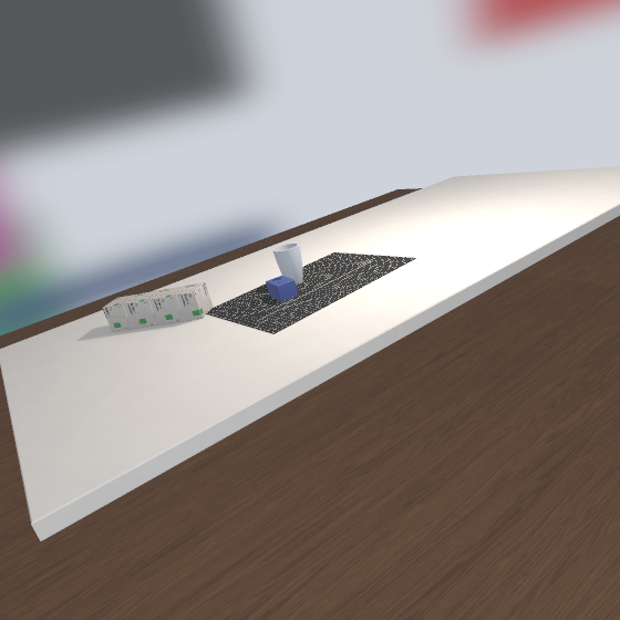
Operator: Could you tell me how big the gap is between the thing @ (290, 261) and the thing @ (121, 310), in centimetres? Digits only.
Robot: 17
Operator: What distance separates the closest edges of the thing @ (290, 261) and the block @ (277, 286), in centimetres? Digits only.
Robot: 2
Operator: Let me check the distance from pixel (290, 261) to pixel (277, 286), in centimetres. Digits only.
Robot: 10
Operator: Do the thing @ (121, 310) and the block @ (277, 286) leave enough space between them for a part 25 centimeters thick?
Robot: no
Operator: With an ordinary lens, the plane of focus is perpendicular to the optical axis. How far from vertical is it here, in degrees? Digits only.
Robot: 20
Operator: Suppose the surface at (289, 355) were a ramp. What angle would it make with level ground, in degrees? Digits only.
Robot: 0
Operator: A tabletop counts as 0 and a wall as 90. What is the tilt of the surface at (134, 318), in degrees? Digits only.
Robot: 90
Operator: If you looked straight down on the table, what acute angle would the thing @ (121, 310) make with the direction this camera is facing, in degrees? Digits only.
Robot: 74
